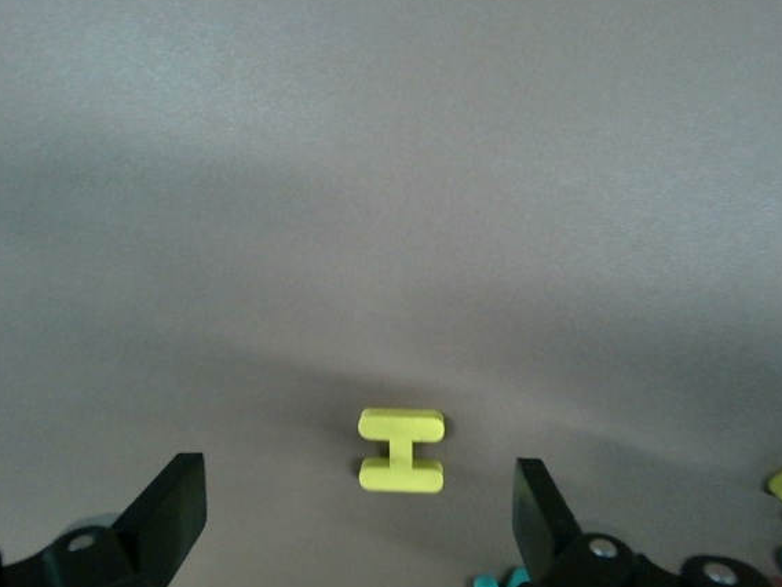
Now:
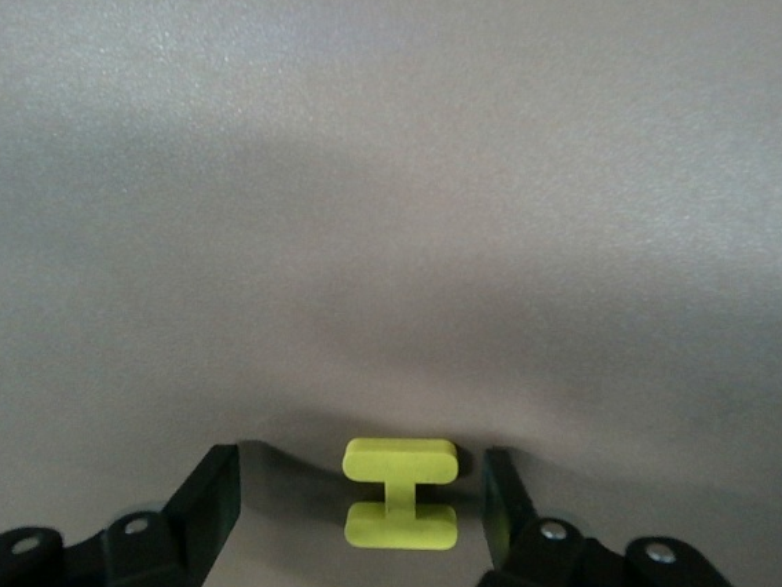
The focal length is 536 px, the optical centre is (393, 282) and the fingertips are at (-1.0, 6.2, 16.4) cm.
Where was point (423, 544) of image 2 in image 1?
[417, 488]
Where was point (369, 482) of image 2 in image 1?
[378, 440]
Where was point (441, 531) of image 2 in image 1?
[431, 478]
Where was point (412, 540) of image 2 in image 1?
[409, 485]
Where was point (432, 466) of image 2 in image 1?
[425, 428]
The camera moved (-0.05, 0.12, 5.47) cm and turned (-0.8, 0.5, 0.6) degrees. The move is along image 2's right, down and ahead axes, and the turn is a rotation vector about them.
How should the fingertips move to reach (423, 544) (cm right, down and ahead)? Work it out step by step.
Same point in image 1: (417, 488)
Lens distortion: small
Without the rotation = (417, 488) rotated by (0.8, -0.5, -0.6) degrees = (414, 479)
Shift in y = 479 - 544 = -65 px
Pixels from centre = 479 - 282 = 197 px
Depth = (focal length * move down - pixels from centre * move ahead) / shift = (536 * 0.12 - 197 * 5.47) / (-65) = (64.32 - 1077.59) / (-65) = -1013.27 / (-65) = 15.6 cm
Right of the camera = (x - centre x) * depth / focal length = (423 - 393) * 15.6 / 536 = 0.9 cm
Down from the camera = (y - centre y) * depth / focal length = (544 - 282) * 15.6 / 536 = 7.6 cm
Offset = (right, down, depth) - fingertips = (0.9, 7.6, 15.6) - (-1.0, 6.2, 16.4) = (1.9, 1.4, -0.8) cm
Between the fingers? maybe
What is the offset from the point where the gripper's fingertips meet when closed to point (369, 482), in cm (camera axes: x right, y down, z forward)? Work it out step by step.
Same point in image 1: (378, 440)
Lens distortion: small
Without the rotation = (378, 440) rotated by (0.8, -0.5, -0.6) degrees = (375, 432)
Shift in y = 432 - 482 = -50 px
Pixels from centre = 432 - 282 = 150 px
Depth = (focal length * move down - pixels from centre * move ahead) / shift = (536 * 0.12 - 150 * 5.47) / (-50) = (64.32 - 820.5) / (-50) = -756.18 / (-50) = 15.1 cm
Right of the camera = (x - centre x) * depth / focal length = (369 - 393) * 15.1 / 536 = -0.7 cm
Down from the camera = (y - centre y) * depth / focal length = (482 - 282) * 15.1 / 536 = 5.6 cm
Offset = (right, down, depth) - fingertips = (-0.7, 5.6, 15.1) - (-1.0, 6.2, 16.4) = (0.3, -0.6, -1.3) cm
Between the fingers? yes
